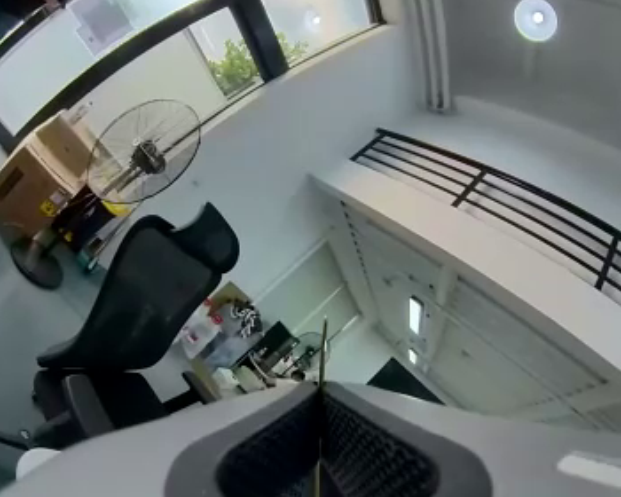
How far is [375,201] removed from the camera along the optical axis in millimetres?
2727

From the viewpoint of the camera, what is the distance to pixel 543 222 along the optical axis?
2.088 meters

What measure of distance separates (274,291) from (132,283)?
3.361 m

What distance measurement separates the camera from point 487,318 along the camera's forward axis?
260.9 cm

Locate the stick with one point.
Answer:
[318, 481]

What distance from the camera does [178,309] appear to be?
0.962m

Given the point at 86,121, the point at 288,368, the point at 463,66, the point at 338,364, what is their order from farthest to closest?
the point at 338,364 > the point at 288,368 > the point at 463,66 > the point at 86,121

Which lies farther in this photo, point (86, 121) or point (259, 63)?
point (259, 63)

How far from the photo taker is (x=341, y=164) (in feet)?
10.836

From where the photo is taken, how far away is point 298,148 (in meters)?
3.048

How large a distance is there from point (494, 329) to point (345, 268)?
8.926 ft

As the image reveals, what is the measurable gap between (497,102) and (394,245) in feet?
8.502

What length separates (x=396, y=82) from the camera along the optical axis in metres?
3.355

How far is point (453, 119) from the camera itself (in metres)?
3.463

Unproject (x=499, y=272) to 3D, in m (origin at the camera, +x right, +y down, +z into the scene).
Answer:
(1.483, 0.185, 1.837)

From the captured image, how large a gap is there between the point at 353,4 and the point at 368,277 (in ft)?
14.574

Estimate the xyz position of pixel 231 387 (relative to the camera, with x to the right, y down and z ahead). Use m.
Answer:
(-1.028, 1.808, 3.165)
